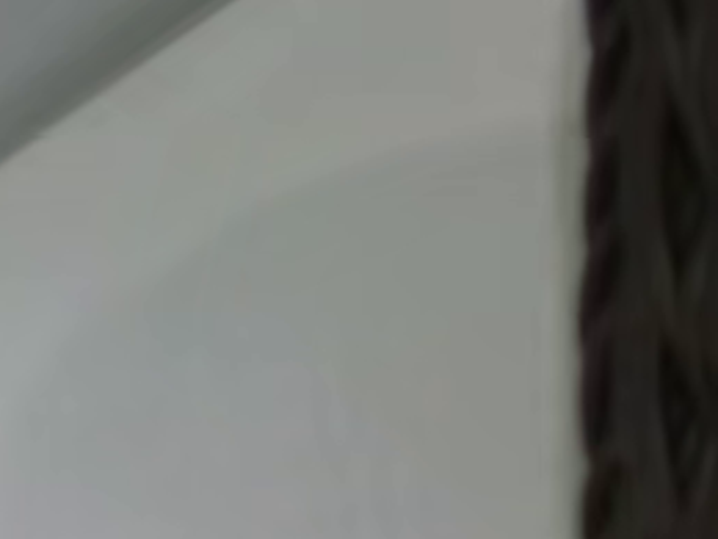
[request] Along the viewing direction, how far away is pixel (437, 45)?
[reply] 13.9 inches
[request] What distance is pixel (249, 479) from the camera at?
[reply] 13.0 inches
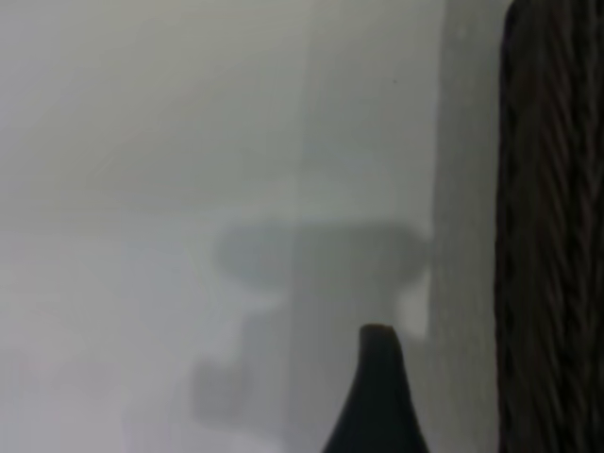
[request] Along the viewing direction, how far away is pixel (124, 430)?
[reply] 11.0 inches
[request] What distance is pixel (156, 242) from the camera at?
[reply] 11.4 inches
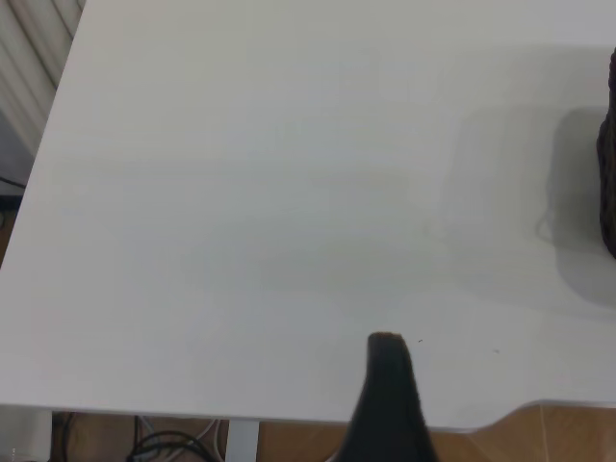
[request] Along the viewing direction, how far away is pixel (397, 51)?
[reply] 24.4 inches
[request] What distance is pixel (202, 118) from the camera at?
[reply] 23.2 inches
